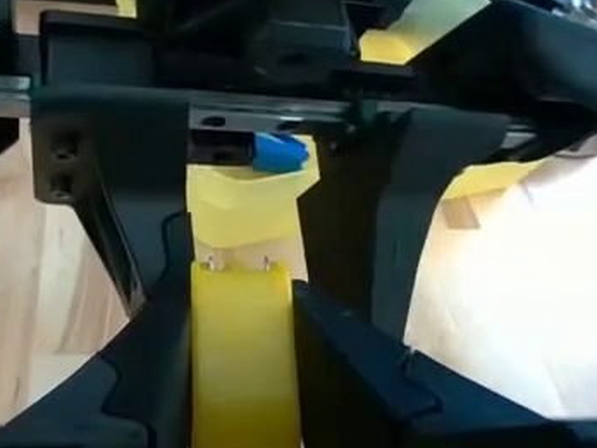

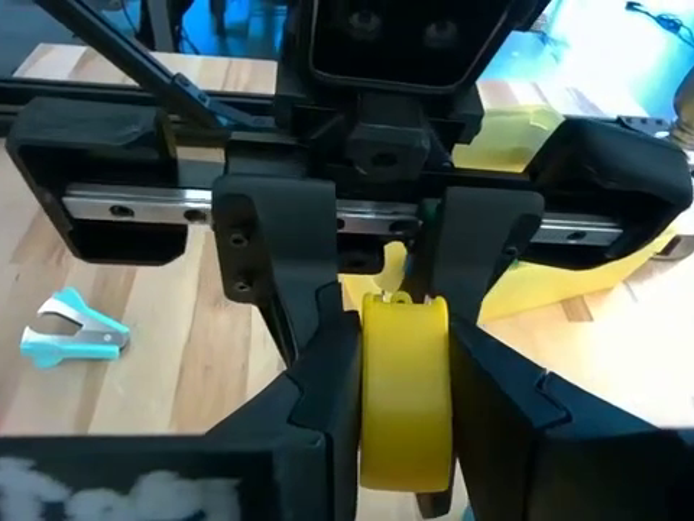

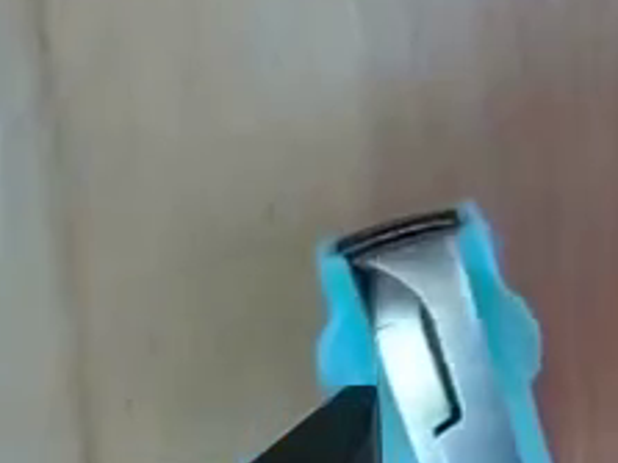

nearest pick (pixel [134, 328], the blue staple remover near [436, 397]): the blue staple remover near [436, 397]
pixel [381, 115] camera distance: 5 inches
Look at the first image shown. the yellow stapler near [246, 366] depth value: 3 inches
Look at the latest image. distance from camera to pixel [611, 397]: 5 inches
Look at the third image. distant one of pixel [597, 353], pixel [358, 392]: pixel [597, 353]
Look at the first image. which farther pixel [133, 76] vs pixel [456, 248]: pixel [456, 248]
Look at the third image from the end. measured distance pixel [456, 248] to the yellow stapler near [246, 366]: 11 inches
